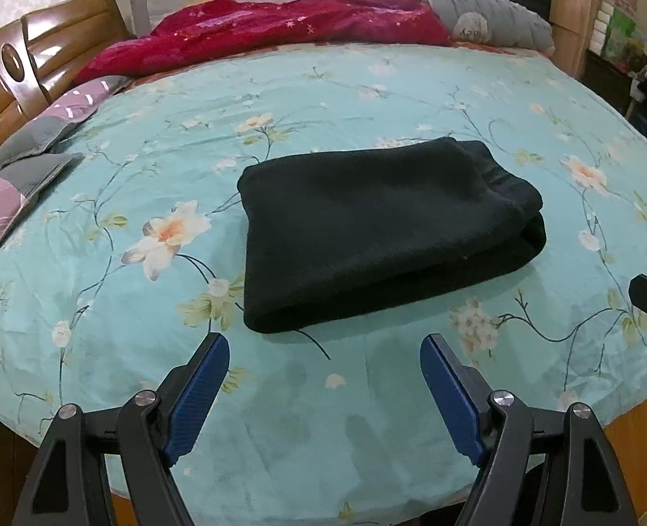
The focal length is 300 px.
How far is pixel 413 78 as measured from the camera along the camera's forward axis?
0.549 metres

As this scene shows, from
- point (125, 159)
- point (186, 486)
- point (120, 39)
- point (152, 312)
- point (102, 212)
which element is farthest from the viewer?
point (120, 39)

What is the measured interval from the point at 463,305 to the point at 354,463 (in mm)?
149

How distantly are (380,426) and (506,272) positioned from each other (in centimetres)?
17.2

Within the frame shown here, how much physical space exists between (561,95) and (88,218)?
109.3 cm

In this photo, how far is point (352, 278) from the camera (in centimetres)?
19.4

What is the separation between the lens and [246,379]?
209 millimetres

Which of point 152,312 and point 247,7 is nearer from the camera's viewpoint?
point 152,312

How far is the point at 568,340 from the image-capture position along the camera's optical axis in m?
0.190

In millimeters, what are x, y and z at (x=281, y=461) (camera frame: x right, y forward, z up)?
(-29, 175, -139)

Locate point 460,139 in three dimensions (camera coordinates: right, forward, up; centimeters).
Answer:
(20.3, 38.6, 18.3)

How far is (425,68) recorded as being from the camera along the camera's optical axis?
1.956ft

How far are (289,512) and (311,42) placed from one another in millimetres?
1072

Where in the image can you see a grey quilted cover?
(491, 7)

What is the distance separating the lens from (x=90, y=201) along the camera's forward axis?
37.4cm

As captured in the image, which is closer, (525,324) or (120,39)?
(525,324)

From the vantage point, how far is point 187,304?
0.247m

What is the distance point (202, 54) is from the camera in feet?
2.564
